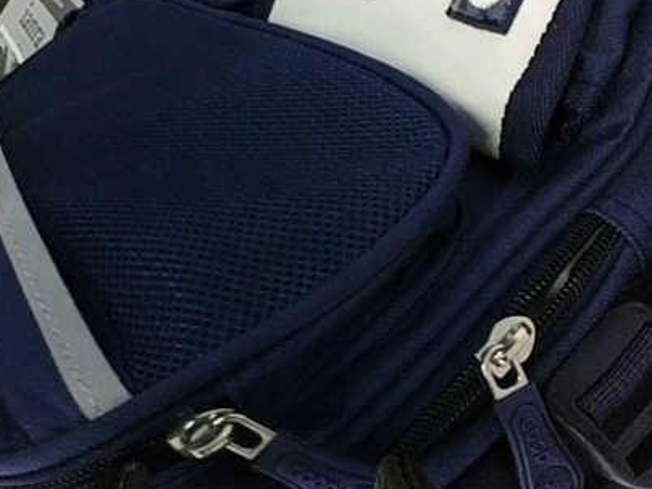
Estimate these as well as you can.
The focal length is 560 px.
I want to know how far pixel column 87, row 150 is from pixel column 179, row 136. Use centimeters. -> 2.8 centimeters
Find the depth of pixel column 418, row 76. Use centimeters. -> 14.7 centimeters
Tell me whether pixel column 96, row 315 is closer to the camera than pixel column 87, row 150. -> Yes
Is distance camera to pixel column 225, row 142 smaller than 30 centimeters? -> Yes
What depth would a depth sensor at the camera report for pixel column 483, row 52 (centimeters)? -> 13.6 centimeters
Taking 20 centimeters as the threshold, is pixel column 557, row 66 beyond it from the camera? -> No
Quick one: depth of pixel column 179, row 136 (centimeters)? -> 14.1 centimeters
